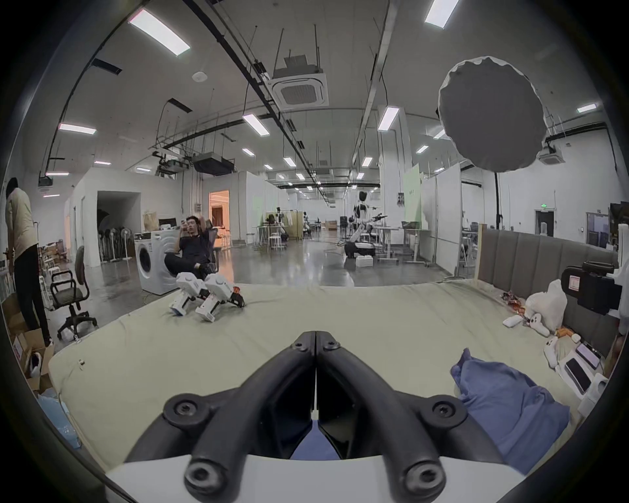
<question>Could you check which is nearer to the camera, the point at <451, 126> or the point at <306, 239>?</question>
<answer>The point at <451, 126>.</answer>
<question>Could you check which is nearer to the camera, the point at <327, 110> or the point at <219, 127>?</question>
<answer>The point at <219, 127>.</answer>
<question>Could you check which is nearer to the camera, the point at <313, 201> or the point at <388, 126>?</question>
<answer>The point at <388, 126>.</answer>
